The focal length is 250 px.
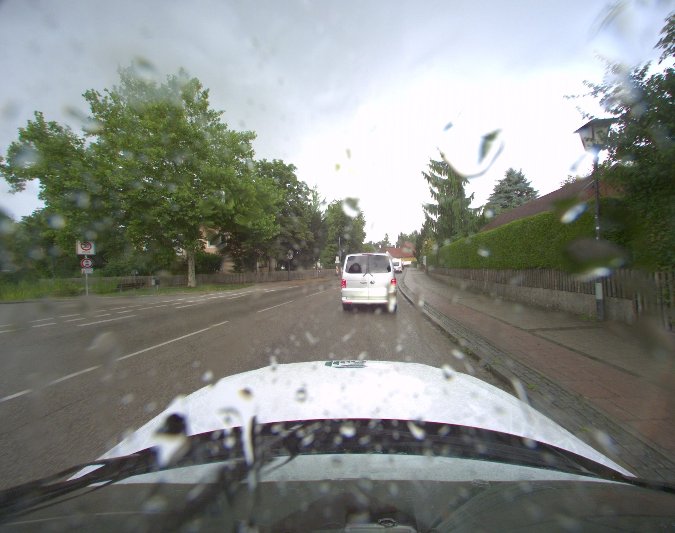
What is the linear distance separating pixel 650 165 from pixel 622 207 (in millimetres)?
1468

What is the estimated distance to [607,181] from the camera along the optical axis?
4720 millimetres

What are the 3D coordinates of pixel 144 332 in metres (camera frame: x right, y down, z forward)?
(-4.81, 1.62, 6.14)

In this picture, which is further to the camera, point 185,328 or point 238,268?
point 238,268

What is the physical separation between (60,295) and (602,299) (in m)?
25.7

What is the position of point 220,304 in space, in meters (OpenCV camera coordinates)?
(-5.21, 1.69, 10.84)

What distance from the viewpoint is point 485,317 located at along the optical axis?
640 centimetres

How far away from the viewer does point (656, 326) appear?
14.3ft

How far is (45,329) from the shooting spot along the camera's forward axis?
21.7 feet

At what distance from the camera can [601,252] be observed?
5.37 meters

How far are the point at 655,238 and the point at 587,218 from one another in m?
1.34

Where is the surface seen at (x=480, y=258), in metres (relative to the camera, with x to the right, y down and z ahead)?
(6.07, -0.31, 11.08)

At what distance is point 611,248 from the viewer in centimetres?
533

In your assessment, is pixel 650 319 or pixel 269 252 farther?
pixel 269 252

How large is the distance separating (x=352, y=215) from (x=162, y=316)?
39691 millimetres

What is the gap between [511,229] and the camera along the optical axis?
8.66 metres

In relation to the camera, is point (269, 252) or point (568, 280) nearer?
point (568, 280)

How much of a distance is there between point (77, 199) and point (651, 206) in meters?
20.5

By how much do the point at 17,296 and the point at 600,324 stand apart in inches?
1165

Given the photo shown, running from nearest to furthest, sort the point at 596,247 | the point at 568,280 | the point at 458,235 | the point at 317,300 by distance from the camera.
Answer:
the point at 596,247
the point at 568,280
the point at 317,300
the point at 458,235

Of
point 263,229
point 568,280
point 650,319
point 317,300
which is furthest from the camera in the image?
point 263,229

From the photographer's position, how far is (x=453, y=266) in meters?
15.3

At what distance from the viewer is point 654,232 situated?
4331 mm
